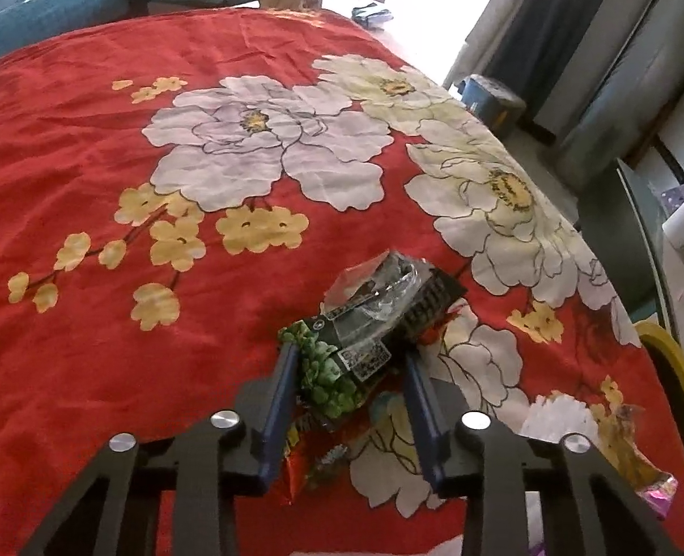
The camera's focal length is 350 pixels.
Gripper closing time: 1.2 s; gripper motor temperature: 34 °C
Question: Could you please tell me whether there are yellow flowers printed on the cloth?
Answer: Yes, there are.

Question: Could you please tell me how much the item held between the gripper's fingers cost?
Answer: Sorry, the photo can't show its price.

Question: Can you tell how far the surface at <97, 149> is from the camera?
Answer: 16.6 centimetres

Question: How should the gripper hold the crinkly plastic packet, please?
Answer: Gently, without crushing or tearing it.

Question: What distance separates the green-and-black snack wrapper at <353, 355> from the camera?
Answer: 11.3 centimetres

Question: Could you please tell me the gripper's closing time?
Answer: 1.2 s

